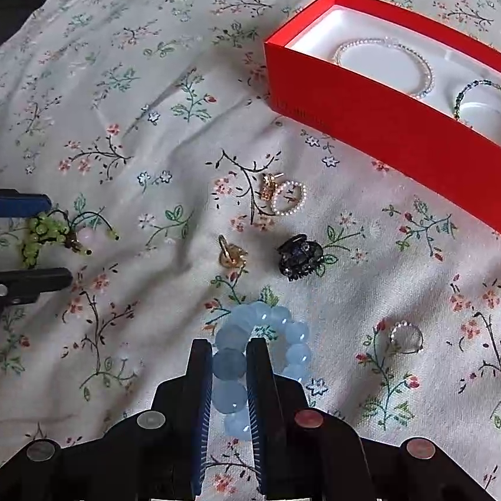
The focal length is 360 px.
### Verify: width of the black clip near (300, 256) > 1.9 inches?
no

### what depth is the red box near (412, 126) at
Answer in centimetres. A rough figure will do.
16 centimetres

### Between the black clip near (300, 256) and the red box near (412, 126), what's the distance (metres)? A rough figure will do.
0.09 metres

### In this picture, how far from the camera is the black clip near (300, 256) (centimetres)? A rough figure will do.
18 centimetres

